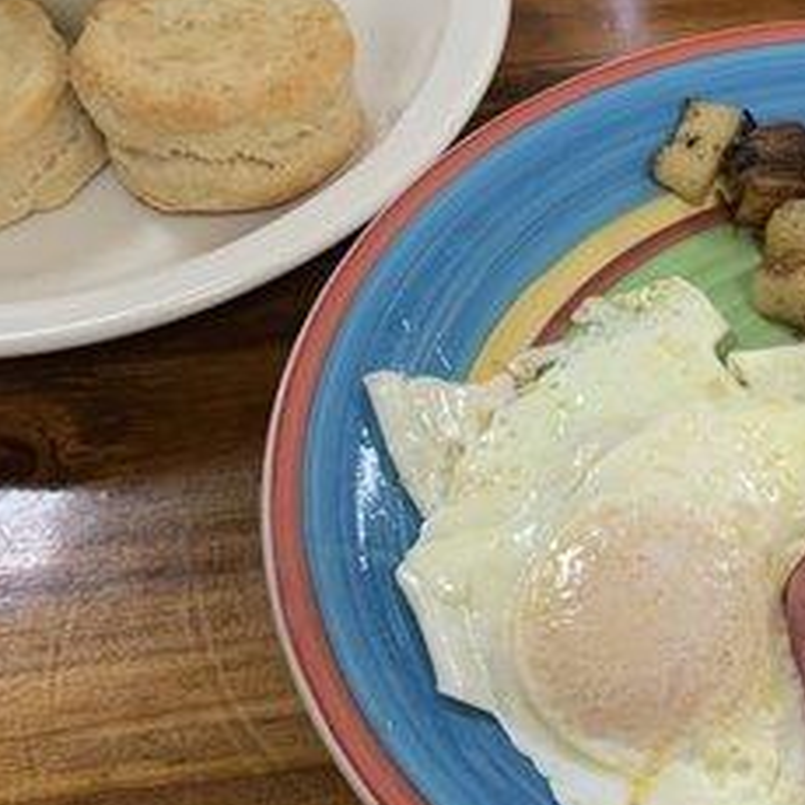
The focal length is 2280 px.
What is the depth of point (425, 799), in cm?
45.7
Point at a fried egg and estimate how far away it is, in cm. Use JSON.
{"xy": [649, 575], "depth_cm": 48.3}
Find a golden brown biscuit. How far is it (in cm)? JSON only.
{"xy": [218, 85], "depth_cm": 55.3}
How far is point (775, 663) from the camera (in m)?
0.483
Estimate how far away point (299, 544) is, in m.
0.493
